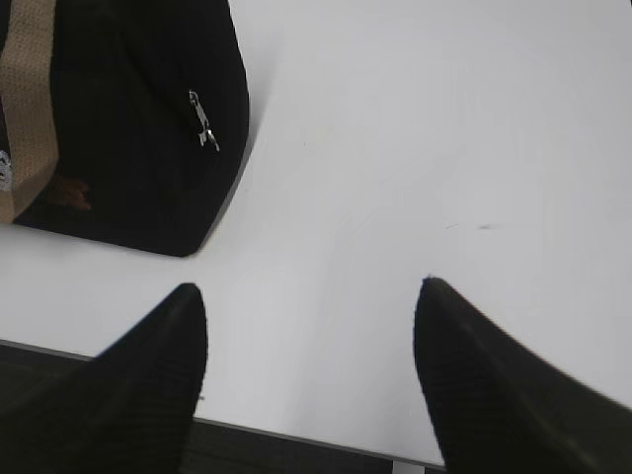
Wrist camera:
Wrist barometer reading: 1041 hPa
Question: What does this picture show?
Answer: A black bag-like item with a tan strip and a small metal pull sits on a mostly bare white surface, with two dark gripper fingers in the foreground.

Question: Which one is less deep in the scene, point (x=25, y=282) or the bag at (x=127, y=119)?
Answer: the bag at (x=127, y=119)

Question: How far away does point (x=362, y=348) sit from the point where this was shot?
Answer: about 0.331 meters

Question: For this image, determine the depth of point (x=258, y=227).
Answer: about 0.382 meters

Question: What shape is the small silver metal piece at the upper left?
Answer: It is thin and elongated.

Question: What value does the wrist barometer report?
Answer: 1041 hPa

